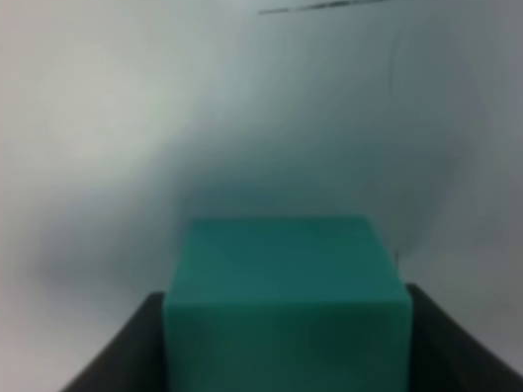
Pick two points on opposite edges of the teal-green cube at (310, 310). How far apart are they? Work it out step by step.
Actual size ~ 4.0 cm
Edges: (164, 310), (411, 310)
Apparent size = 411 - 164 = 247 px
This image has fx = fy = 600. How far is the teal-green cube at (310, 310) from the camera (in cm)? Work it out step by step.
Distance from the camera = focal length * actual size / apparent size = 600 * 4.0 / 247 = 9.7 cm
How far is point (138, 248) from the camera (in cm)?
13.6
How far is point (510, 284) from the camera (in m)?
0.14
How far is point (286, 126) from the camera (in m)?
0.13
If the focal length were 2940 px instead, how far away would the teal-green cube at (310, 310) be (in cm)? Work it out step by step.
Distance from the camera = focal length * actual size / apparent size = 2940 * 4.0 / 247 = 47.6 cm
